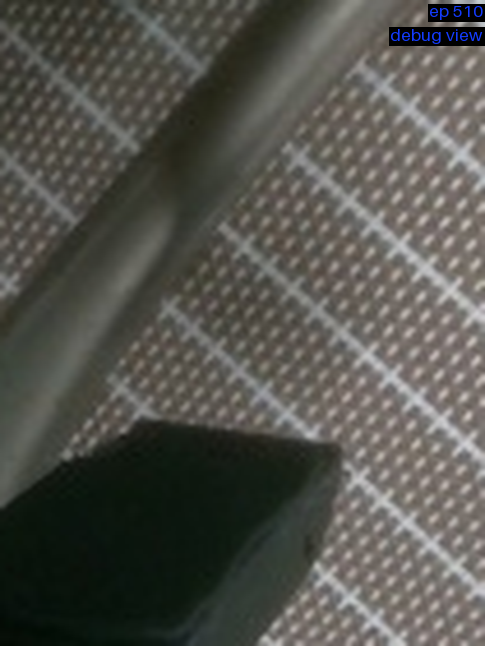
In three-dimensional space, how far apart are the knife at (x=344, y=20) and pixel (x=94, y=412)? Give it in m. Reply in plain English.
The straight-line distance between the knife at (x=344, y=20) and pixel (x=94, y=412) is 0.059 metres.
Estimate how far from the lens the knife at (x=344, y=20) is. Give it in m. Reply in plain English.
Measured from the camera, the knife at (x=344, y=20) is 0.103 metres away.
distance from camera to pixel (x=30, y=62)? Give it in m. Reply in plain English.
Along the camera's viewing axis, pixel (x=30, y=62) is 0.119 metres out.
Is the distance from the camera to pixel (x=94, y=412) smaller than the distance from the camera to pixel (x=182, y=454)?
no
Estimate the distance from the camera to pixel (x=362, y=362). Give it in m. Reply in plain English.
The scene depth at pixel (x=362, y=362) is 0.120 metres.
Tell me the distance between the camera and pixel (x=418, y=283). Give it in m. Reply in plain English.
From the lens, pixel (x=418, y=283) is about 0.114 metres away.
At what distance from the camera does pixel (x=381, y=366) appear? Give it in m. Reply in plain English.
The distance from the camera to pixel (x=381, y=366) is 0.119 metres.
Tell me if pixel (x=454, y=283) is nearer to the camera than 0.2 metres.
yes
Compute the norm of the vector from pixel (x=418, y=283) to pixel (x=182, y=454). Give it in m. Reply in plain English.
Measured in 3D, the distance from pixel (x=418, y=283) to pixel (x=182, y=454) is 0.033 metres.
